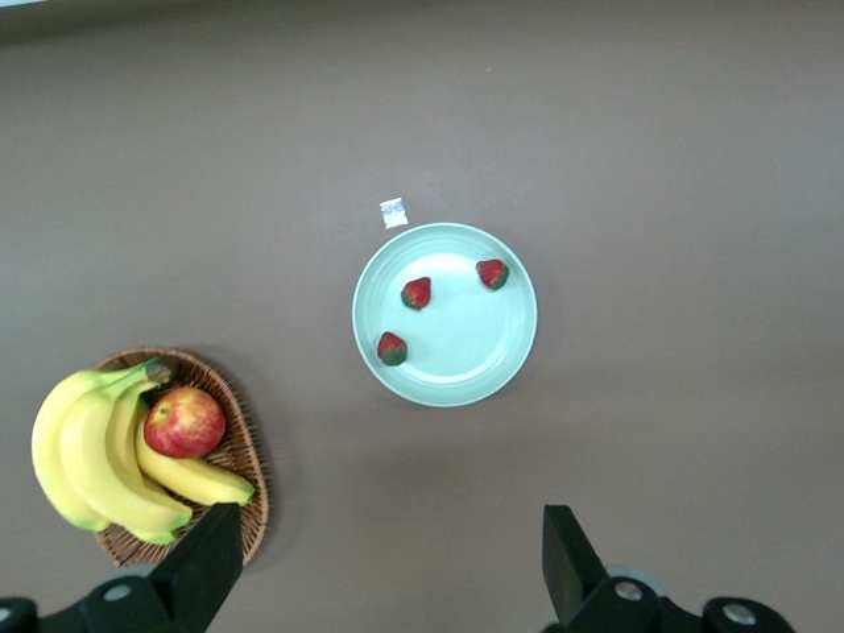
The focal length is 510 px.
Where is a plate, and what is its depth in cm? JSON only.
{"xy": [445, 383], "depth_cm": 56.6}
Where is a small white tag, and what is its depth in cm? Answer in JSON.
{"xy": [394, 212], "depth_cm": 56.4}
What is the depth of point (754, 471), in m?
0.57
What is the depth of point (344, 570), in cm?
59.2
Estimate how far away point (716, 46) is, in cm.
54.0
